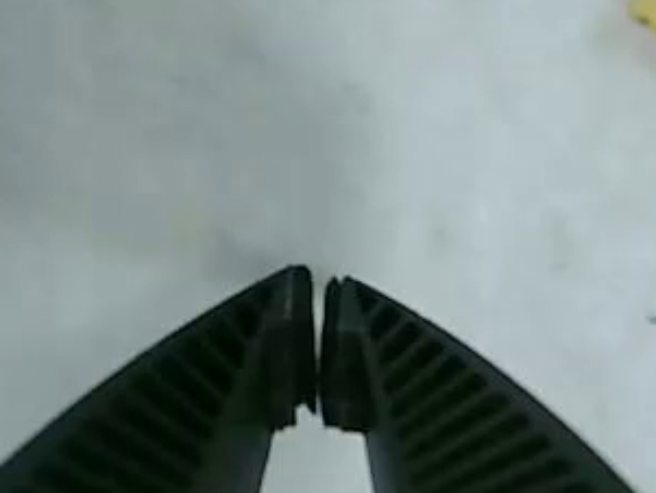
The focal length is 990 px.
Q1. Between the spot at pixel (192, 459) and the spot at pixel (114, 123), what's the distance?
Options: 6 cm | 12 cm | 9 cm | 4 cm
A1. 4 cm

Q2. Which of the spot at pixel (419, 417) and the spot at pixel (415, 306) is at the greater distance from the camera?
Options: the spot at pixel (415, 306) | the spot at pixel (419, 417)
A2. the spot at pixel (415, 306)

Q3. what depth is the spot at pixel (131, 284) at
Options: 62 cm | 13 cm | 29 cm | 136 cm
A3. 13 cm

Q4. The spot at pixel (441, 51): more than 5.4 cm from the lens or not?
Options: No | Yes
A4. Yes

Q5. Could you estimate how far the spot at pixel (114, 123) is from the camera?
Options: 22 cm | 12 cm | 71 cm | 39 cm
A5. 12 cm

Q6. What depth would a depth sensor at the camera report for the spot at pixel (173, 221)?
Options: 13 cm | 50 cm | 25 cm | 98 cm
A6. 13 cm

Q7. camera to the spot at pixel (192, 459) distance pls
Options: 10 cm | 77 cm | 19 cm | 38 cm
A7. 10 cm

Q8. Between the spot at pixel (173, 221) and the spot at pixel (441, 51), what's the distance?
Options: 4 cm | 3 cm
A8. 4 cm

